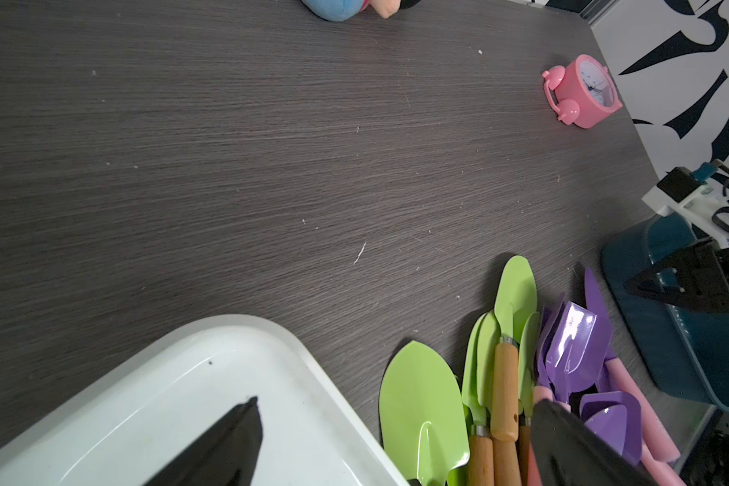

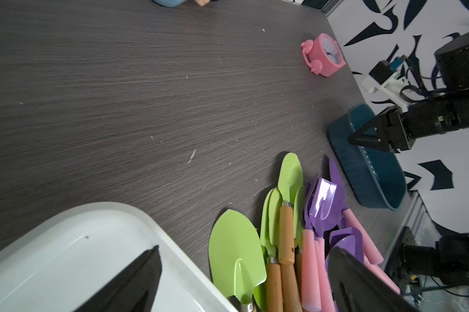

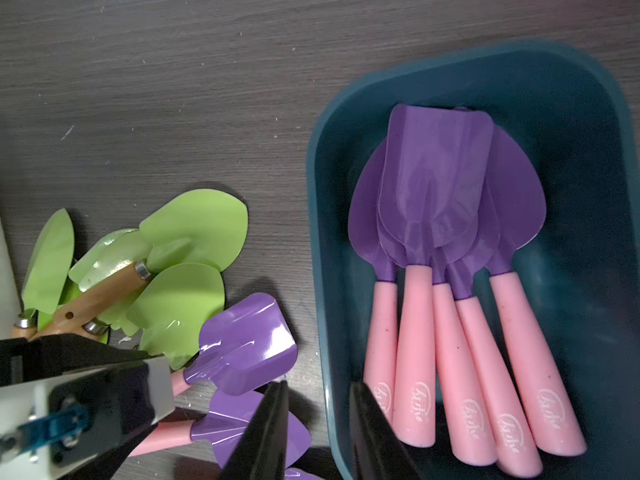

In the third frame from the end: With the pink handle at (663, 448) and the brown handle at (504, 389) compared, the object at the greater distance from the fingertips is the pink handle.
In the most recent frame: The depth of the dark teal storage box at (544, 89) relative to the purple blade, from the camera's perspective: closer.
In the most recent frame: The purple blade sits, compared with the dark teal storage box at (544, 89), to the left in the photo.
